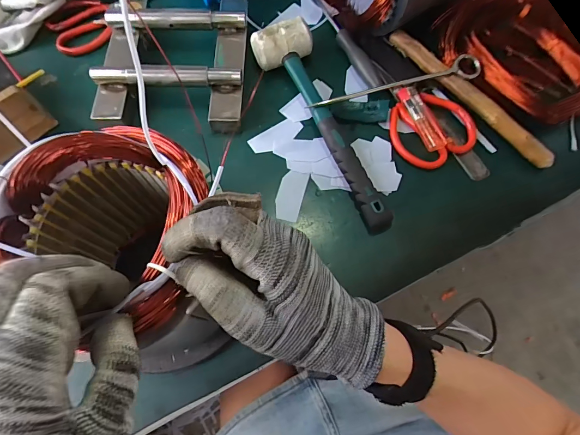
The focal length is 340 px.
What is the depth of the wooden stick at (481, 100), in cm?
41.9
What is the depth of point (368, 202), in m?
0.377
